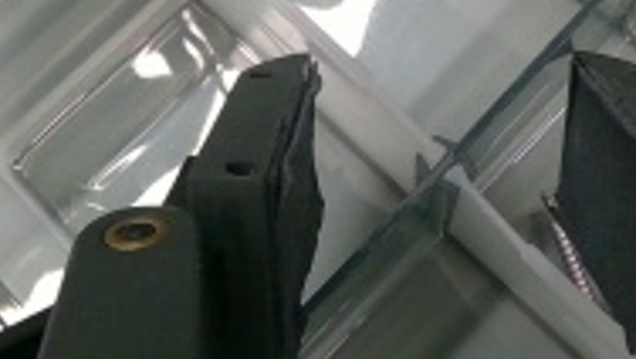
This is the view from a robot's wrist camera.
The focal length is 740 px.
Which sits closer to the camera, the spot at [218, 5] or the spot at [180, 198], in this frame? Use a full sentence.
Answer:
Checking the spot at [218, 5] against the spot at [180, 198], the one with less depth is the spot at [180, 198].
Camera-to-spot at [221, 320] range? Use a full sentence.
Answer:
In this image, the depth of the spot at [221, 320] is roughly 73mm.
Depth difference? the spot at [468, 320] vs. the spot at [309, 174]. Use a full sentence.
Answer:
The depth gap between the spot at [309, 174] and the farther spot at [468, 320] is 28mm.
depth of the spot at [235, 8]
Use a full sentence.
Answer:
Relative to the camera, the spot at [235, 8] sits at a depth of 126mm.
